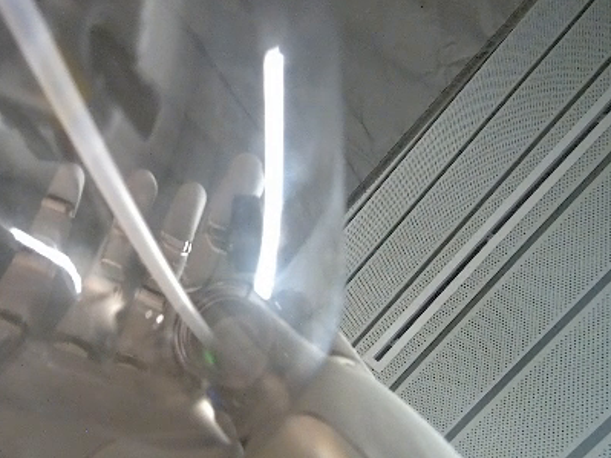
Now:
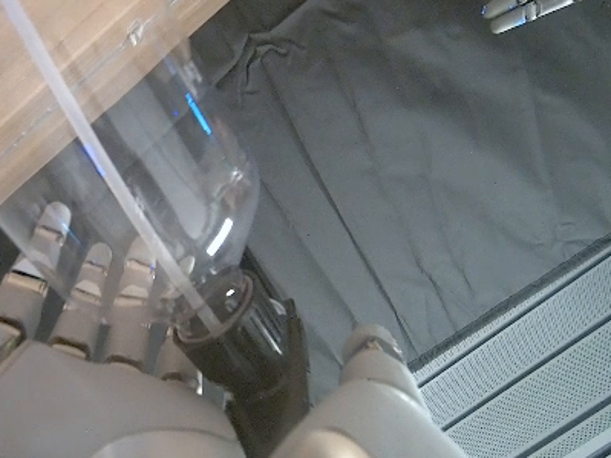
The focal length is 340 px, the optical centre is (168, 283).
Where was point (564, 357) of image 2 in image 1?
[444, 178]
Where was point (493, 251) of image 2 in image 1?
[387, 91]
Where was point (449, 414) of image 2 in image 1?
[359, 256]
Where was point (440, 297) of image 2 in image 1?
[343, 153]
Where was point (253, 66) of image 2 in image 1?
out of view
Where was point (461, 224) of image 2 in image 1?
[356, 67]
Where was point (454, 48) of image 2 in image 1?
out of view
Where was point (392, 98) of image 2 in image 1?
out of view
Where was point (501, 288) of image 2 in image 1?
[395, 129]
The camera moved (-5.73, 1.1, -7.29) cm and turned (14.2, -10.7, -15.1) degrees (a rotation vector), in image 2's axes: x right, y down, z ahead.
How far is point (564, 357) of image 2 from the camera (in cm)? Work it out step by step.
Match in image 1: (444, 178)
Lens distortion: small, but non-square pixels can throw off triangulation
Depth: about 121.0 cm
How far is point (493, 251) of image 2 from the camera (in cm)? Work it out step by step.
Match in image 1: (387, 91)
Lens distortion: small, but non-square pixels can throw off triangulation
Depth: about 74.6 cm
